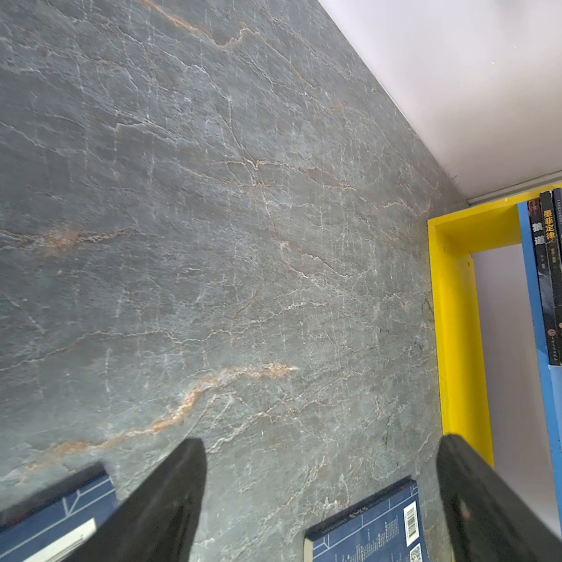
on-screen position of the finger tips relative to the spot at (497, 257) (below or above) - Below
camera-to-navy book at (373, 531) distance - 30.5 cm
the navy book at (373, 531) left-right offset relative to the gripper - Right 5.9 cm
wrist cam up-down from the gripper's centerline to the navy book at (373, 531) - Down 25.4 cm
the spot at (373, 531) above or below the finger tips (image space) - Below
